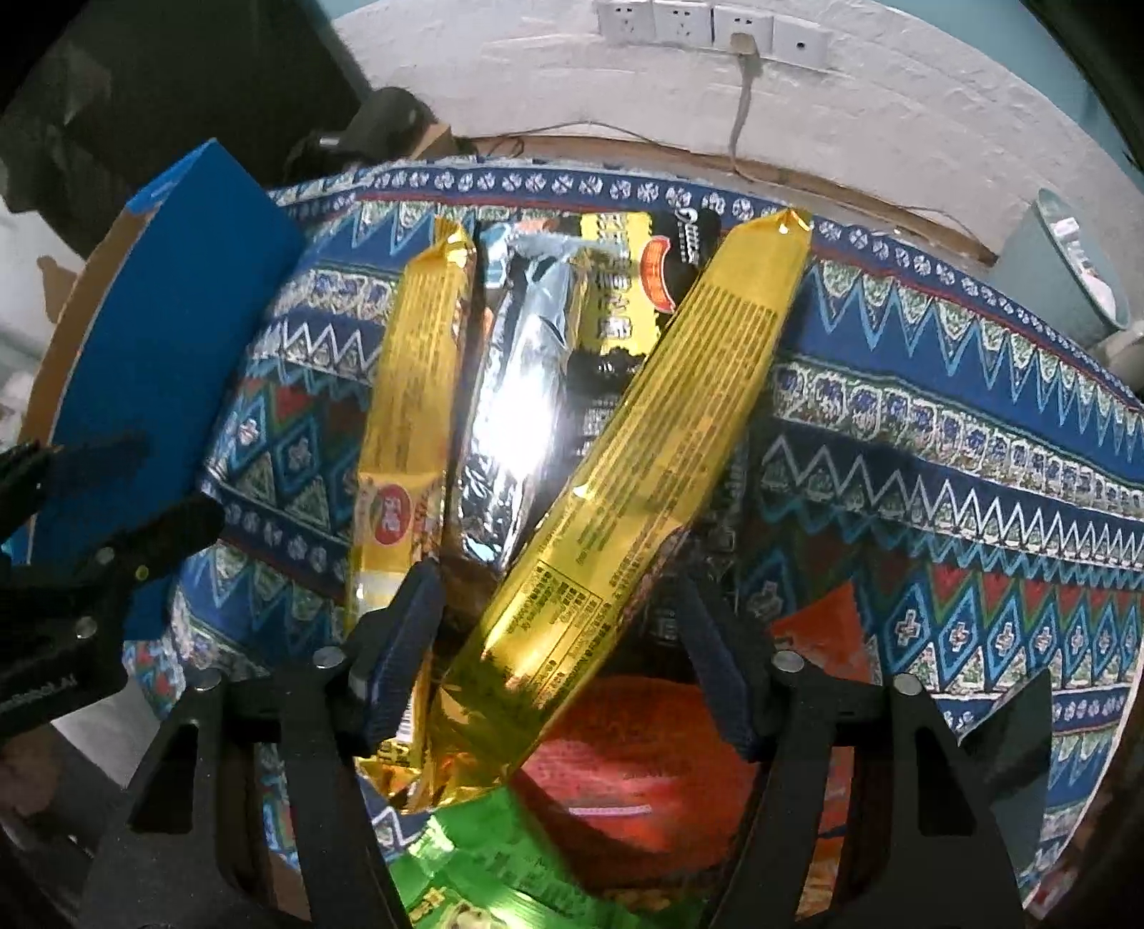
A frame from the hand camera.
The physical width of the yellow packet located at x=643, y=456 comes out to 3 cm.
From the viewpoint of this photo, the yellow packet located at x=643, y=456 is 11 cm away.
